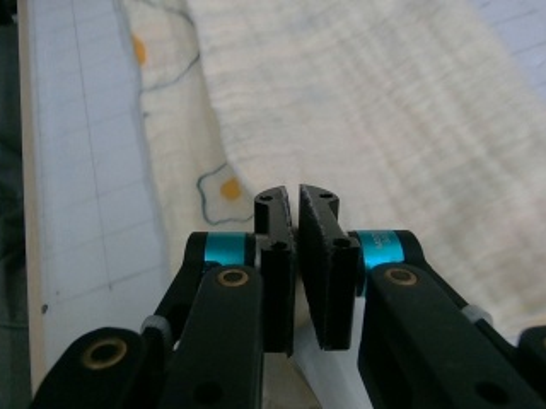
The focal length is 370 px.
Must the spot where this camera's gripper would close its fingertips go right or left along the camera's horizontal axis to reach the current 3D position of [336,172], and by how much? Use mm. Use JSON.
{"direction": "right", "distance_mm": 22}

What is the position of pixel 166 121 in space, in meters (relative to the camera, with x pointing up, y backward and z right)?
(0.037, -0.165, -0.048)

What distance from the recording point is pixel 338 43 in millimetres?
179

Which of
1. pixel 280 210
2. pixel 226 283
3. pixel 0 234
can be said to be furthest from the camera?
pixel 0 234

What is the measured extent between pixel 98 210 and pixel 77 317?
42mm

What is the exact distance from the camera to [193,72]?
17.8 cm

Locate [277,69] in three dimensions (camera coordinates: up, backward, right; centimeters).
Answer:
(6.4, -17.5, 0.2)

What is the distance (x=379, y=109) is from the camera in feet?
0.522

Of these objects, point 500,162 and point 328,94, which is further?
point 328,94

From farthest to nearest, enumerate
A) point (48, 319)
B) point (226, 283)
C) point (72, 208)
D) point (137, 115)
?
point (137, 115), point (72, 208), point (48, 319), point (226, 283)

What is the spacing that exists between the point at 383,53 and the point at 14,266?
260 millimetres

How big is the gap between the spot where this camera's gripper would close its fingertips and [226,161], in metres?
0.052

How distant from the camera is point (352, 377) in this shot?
0.096m

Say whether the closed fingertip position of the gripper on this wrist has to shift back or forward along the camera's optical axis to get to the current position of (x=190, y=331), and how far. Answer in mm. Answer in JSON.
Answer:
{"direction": "back", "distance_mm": 58}

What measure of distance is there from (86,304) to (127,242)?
26 mm

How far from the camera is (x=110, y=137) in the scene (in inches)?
6.43

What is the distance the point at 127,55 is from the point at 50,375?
0.178 m

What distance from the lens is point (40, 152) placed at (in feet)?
0.533

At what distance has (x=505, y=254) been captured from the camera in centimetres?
12.8

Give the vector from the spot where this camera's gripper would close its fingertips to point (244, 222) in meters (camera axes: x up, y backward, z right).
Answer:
(0.000, -0.026, -0.014)

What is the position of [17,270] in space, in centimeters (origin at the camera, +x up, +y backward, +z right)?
(-4.4, -23.7, -17.0)

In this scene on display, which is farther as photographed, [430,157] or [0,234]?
[0,234]

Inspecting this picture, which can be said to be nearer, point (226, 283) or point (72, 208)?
point (226, 283)

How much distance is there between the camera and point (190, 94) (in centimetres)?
17.1

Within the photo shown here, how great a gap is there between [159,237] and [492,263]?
0.117 m

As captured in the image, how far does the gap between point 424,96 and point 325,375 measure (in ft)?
0.397

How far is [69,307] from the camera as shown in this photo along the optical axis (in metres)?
0.129
